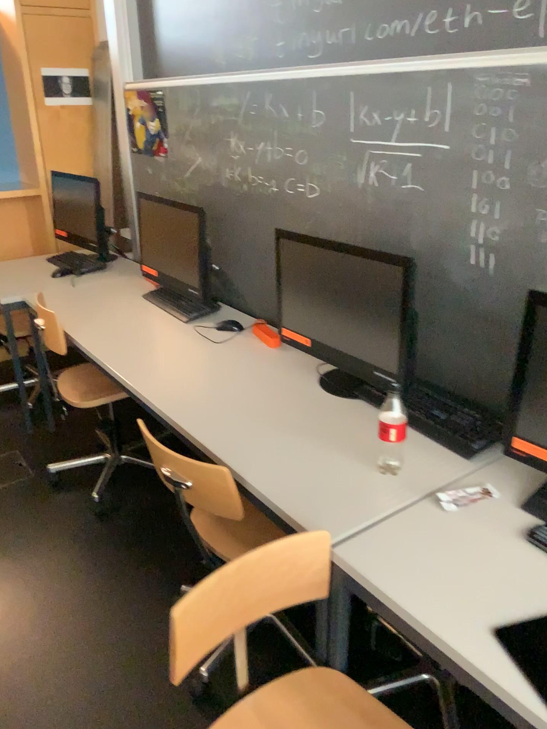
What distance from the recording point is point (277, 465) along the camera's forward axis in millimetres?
1527

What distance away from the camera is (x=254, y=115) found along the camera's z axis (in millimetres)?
2275

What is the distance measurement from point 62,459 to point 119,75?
224cm

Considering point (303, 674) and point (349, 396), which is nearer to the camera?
point (303, 674)

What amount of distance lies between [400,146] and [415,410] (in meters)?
0.76

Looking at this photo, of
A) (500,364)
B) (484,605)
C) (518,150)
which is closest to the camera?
(484,605)

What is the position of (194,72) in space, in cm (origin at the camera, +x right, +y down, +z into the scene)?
(-36, -131, 272)

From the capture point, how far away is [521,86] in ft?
4.61

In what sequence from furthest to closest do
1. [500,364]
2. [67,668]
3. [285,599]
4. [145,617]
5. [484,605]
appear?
[145,617] → [67,668] → [500,364] → [285,599] → [484,605]

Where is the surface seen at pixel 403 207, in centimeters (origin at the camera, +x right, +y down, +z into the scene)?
(38, -46, 179)

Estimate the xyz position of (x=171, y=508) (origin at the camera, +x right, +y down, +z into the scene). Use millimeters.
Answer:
(-423, 595, 2531)

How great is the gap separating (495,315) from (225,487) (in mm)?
839

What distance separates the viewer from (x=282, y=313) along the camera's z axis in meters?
2.06

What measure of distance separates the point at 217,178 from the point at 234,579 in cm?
190

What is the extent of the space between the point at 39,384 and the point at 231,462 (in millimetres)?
2161

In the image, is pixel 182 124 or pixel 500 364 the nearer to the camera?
pixel 500 364

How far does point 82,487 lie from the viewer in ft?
8.80

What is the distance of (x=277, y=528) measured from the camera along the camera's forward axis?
5.30 ft

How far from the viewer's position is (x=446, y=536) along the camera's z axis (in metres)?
1.26

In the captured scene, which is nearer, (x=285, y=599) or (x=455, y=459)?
(x=285, y=599)

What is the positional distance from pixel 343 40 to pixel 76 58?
2.37m

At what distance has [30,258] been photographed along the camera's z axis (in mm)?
3693

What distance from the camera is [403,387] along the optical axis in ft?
5.94
